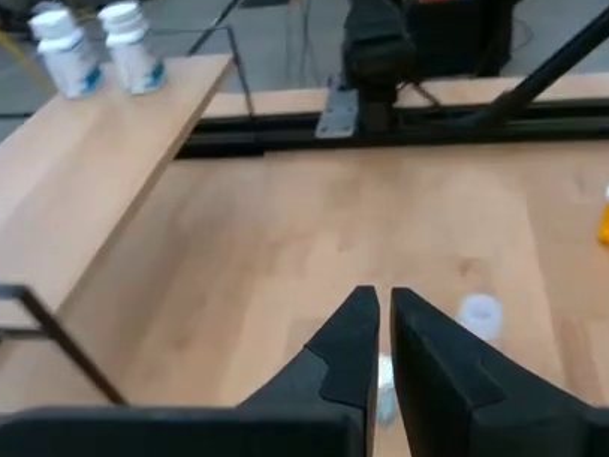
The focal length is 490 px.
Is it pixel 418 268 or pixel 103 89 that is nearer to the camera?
pixel 418 268

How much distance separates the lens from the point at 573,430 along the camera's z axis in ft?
0.118

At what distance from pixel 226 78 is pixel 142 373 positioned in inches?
13.07

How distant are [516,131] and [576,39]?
0.404ft

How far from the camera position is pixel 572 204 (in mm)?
504

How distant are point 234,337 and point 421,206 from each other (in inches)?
9.93

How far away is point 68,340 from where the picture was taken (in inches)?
12.50

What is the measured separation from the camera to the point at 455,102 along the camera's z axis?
2.280 ft

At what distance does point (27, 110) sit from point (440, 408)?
3551 millimetres

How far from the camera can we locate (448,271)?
46.9 centimetres

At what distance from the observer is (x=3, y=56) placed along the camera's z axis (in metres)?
3.938

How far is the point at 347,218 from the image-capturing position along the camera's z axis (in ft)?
1.814

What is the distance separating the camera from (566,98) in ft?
2.137

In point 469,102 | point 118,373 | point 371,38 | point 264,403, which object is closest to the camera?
point 264,403

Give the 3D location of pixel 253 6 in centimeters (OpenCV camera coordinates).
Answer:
(-37.6, -167.1, 368.7)

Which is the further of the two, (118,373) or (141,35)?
(141,35)

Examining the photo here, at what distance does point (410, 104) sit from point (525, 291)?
0.355m

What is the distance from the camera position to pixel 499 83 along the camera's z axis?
0.716 m

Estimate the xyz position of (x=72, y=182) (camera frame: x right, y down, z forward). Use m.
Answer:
(-0.197, -0.040, 0.426)

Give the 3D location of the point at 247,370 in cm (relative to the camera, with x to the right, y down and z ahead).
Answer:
(-4.9, 12.5, 42.8)

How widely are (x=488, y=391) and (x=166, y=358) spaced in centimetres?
43.2

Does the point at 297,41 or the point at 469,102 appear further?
the point at 297,41

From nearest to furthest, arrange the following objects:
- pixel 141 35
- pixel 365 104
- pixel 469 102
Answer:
pixel 141 35, pixel 365 104, pixel 469 102
